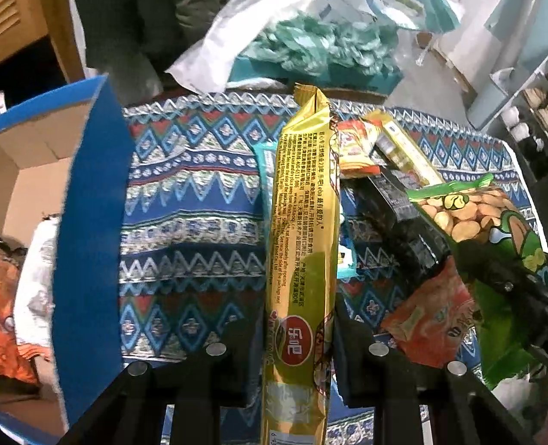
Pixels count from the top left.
Point (225, 418) is at a depth of 0.17 meters.
In camera coordinates, point (269, 176) has a depth of 0.26 meters.
As for point (331, 72) and point (185, 269), the farther away is point (331, 72).
From the camera, point (401, 36) is more distant than point (278, 348) by 0.25 meters.
Point (492, 374) appears at a camera distance of 0.09 meters.
